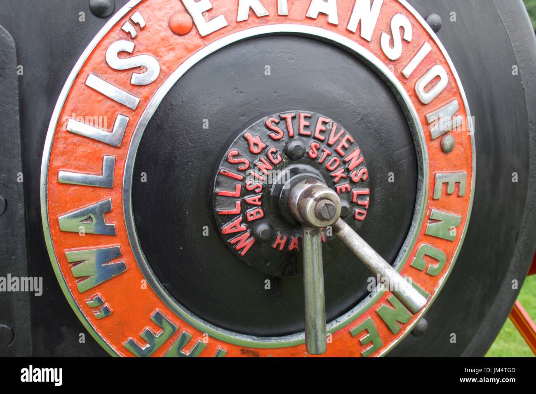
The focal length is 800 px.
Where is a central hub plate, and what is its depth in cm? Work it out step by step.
Pixel: (273, 176)
Edges: (230, 249), (338, 125)
Span in the image = √((338 − 230)² + (249 − 125)²) = 164 px
Real span ≈ 21.8 cm
Distance from the camera = focal length × real span / span in the image = 800 × 21.8 / 164 = 106.3 cm
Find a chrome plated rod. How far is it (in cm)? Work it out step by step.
Pixel: (313, 291)
Edges: (311, 227), (316, 354)
Span in the image = √((316 − 311)² + (354 − 227)²) = 127 px
Real span ≈ 16.2 cm
Distance from the camera = focal length × real span / span in the image = 800 × 16.2 / 127 = 102.0 cm
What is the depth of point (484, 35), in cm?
118.7
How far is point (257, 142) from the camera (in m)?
1.05
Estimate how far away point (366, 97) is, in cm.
111.8
